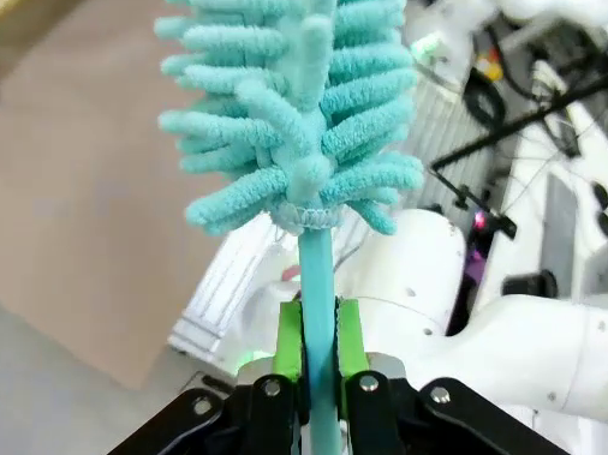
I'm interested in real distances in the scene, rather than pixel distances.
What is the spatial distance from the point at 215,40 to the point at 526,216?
102.7cm

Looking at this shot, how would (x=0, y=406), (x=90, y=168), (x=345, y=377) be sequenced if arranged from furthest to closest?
(x=0, y=406) → (x=90, y=168) → (x=345, y=377)

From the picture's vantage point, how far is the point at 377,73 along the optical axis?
109mm

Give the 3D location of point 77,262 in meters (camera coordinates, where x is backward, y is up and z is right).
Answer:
(-0.509, -0.045, -0.291)

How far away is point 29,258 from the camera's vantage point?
48.1 centimetres

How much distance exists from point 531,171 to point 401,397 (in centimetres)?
107.4

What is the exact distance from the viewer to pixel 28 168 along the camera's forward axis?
1.640 ft

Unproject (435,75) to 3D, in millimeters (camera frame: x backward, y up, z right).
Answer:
(-1037, 391, 334)

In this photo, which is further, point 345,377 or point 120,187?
point 120,187

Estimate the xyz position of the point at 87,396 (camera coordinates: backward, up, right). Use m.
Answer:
(-1.179, -0.526, -0.681)

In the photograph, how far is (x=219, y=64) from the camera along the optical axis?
108 millimetres

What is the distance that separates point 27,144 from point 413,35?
90.9 cm

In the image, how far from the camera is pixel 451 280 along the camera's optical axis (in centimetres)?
43.3

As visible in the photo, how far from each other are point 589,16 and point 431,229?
31.40 inches

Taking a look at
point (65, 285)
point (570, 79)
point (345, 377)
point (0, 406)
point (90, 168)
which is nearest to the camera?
point (345, 377)

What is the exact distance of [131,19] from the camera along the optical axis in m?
0.600

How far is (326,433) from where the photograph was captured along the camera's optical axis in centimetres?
13.1

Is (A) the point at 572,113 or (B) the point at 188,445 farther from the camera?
(A) the point at 572,113

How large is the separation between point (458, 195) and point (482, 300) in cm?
23.1

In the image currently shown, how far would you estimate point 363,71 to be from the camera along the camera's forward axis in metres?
0.108

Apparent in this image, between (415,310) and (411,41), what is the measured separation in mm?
851

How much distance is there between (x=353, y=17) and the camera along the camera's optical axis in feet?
0.339

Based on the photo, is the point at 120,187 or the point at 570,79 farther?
the point at 570,79
